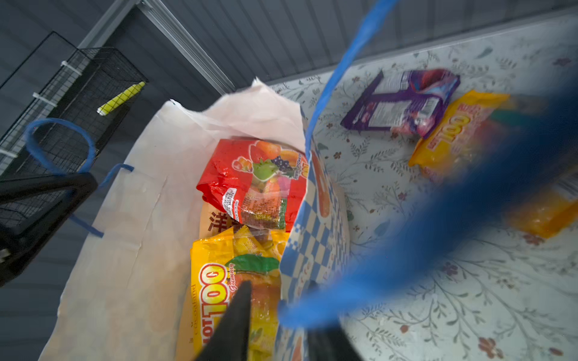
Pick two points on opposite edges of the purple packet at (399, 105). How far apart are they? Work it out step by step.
Actual span: about 11.0 cm
Edges: (397, 132), (404, 71)
Apparent span = sqrt((404 - 397)^2 + (132 - 71)^2) = 61 px
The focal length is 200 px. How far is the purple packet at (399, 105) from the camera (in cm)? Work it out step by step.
Distance = focal length * actual span / apparent span = 200 * 11.0 / 61 = 36.1 cm
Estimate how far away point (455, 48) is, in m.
0.381
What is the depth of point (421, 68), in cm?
40.2
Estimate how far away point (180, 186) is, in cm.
27.7
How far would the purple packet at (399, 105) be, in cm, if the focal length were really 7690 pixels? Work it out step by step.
Distance = focal length * actual span / apparent span = 7690 * 11.0 / 61 = 1386.7 cm
